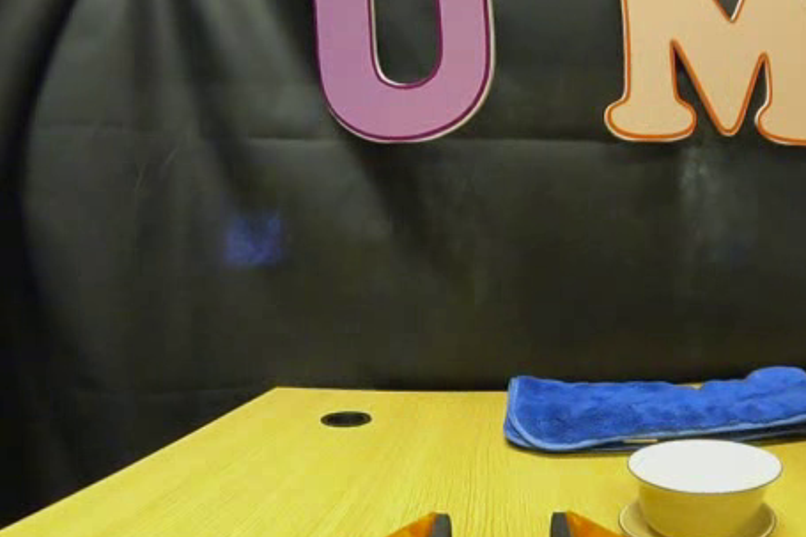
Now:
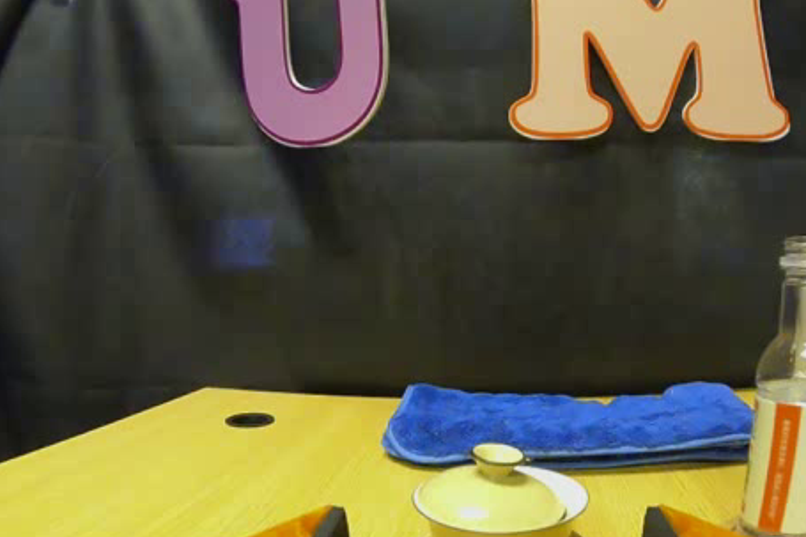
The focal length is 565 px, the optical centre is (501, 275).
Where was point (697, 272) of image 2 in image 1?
[766, 267]
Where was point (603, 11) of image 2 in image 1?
[685, 21]
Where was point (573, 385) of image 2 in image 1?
[663, 373]
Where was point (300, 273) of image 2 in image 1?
[387, 269]
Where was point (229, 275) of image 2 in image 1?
[305, 272]
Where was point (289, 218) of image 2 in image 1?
[371, 214]
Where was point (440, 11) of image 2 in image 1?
[525, 12]
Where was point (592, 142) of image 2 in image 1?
[677, 144]
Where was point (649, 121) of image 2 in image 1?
[727, 126]
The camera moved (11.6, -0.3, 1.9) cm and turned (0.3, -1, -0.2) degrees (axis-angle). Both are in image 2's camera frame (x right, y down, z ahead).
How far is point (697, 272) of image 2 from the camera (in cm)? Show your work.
Match in image 1: (766, 267)
Lens distortion: too large to triangulate
Estimated depth ≈ 62.6 cm
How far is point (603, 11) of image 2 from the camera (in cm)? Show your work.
Match in image 1: (685, 21)
Lens distortion: too large to triangulate
Estimated depth ≈ 58.8 cm
